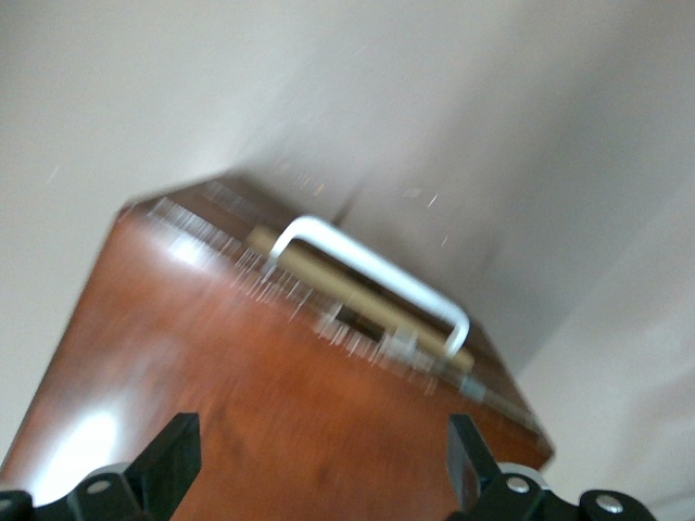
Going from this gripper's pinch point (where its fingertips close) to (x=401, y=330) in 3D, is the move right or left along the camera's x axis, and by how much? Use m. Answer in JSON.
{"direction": "right", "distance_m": 0.047}

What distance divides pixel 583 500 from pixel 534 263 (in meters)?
0.418

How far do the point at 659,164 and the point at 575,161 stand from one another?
90mm

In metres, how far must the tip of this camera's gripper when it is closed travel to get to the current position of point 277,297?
0.120

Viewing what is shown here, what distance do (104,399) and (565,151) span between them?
0.478 meters

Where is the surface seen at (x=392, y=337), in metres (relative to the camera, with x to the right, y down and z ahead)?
(0.029, 0.051, 0.297)

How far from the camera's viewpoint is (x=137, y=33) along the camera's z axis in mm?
414

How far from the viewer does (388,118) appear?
43.5cm

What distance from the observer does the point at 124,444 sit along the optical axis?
309 millimetres

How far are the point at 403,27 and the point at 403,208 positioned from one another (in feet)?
0.588

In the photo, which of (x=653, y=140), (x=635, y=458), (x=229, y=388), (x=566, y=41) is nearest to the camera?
(x=229, y=388)

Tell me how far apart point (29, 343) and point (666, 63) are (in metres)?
0.784

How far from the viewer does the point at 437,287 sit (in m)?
0.491

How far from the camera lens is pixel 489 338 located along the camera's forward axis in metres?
0.503

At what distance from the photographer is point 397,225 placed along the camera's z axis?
1.540 feet

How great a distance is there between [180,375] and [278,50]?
319mm

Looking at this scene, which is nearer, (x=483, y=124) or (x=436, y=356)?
(x=436, y=356)

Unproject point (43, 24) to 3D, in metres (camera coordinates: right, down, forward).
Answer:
(-0.303, -0.238, 0.413)

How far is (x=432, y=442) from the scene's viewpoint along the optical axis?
11.98 inches

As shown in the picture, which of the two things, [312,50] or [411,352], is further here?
[312,50]

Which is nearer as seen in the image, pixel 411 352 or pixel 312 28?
pixel 411 352

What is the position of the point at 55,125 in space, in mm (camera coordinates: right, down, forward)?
(-313, -148, 442)

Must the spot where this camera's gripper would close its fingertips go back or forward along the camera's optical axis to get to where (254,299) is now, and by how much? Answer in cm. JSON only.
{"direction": "forward", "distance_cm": 10.7}

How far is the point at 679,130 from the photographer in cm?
43.2

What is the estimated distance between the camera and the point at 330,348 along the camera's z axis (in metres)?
0.282

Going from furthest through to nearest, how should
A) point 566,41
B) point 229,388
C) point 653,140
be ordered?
point 653,140
point 566,41
point 229,388

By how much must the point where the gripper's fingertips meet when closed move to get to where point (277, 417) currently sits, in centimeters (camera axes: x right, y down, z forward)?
(-4.2, 4.6, 13.5)
